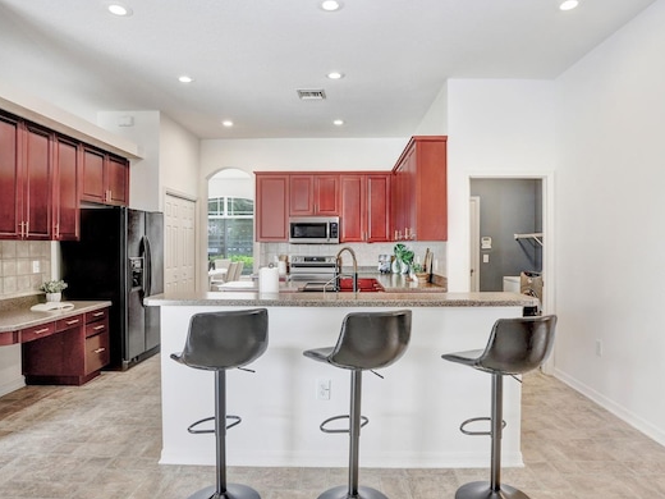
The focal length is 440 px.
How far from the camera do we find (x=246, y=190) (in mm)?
10296

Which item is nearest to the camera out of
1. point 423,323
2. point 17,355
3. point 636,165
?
point 423,323

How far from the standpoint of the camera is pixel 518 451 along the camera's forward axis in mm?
2596

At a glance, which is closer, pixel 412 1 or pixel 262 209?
pixel 412 1

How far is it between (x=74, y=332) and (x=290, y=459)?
2638mm

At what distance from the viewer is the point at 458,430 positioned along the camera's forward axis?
2594 millimetres

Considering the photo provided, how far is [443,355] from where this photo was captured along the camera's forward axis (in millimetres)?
2475

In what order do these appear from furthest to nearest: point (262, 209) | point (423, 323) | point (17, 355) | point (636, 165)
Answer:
1. point (262, 209)
2. point (17, 355)
3. point (636, 165)
4. point (423, 323)

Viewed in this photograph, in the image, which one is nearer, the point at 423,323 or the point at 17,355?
the point at 423,323

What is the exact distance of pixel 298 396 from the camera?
8.61 ft

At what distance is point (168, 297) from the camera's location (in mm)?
2548

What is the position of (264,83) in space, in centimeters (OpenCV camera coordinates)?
(-68, -165, 433)

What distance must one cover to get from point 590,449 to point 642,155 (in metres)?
2.03

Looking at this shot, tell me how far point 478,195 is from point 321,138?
2.48 m

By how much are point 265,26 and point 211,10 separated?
0.39 meters

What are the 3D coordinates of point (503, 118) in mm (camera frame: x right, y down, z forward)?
(1662, -1275, 4198)

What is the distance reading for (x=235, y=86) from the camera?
4408 mm

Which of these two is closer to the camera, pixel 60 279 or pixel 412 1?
pixel 412 1

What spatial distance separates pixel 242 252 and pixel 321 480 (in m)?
7.90

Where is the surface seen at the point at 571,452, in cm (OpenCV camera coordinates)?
(150, 127, 275)

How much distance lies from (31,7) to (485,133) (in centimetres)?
375

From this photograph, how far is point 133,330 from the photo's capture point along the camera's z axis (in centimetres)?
467

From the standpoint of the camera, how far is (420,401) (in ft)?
8.52
